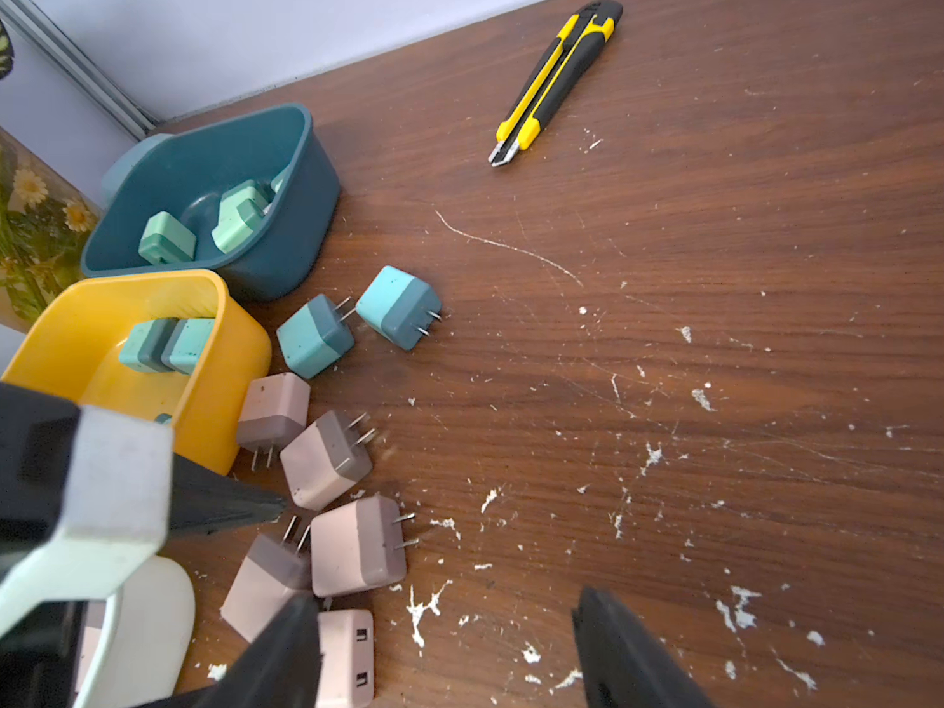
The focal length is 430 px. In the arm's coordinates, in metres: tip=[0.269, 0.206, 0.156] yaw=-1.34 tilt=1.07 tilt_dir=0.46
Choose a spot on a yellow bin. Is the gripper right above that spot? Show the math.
Yellow bin: at (209, 422)
Where the gripper would land: (549, 645)
Error right in the image ≈ -0.204 m
Error up in the image ≈ 0.121 m
Image right, in the arm's axes = (cos(yaw), sin(yaw)) = (cos(-1.34), sin(-1.34)) = (0.229, -0.973)
Image up, in the arm's axes = (-sin(yaw), cos(yaw)) = (0.973, 0.229)
Move = error right · image right + error up · image up = -0.204 · (0.229, -0.973) + 0.121 · (0.973, 0.229) = (0.071, 0.226) m
Goal = tip + move = (0.269, 0.206) + (0.071, 0.226) = (0.340, 0.432) m
Length of the move = √(0.071² + 0.226²) = 0.237 m
Lined up (within 0.02 m)? 0.237 ≥ 0.02, so no
